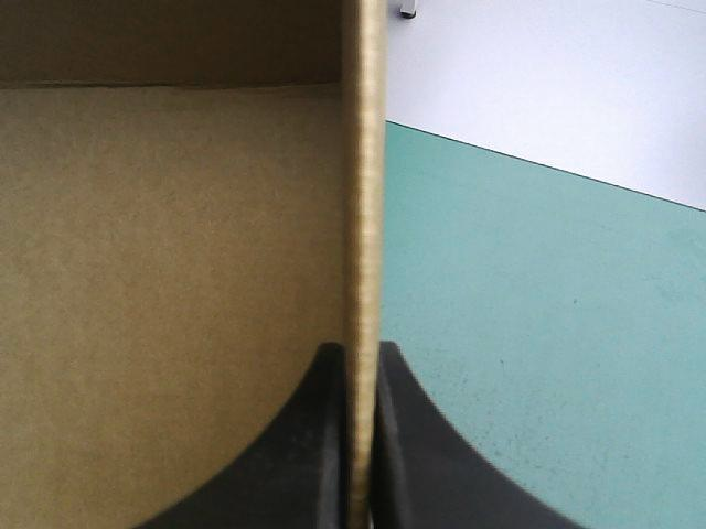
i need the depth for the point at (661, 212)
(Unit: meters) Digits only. 0.516
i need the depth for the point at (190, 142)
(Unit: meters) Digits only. 0.193
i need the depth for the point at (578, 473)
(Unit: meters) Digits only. 0.394
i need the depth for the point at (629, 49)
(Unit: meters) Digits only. 0.644
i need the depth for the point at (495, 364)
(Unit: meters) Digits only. 0.436
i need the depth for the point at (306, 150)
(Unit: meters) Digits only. 0.191
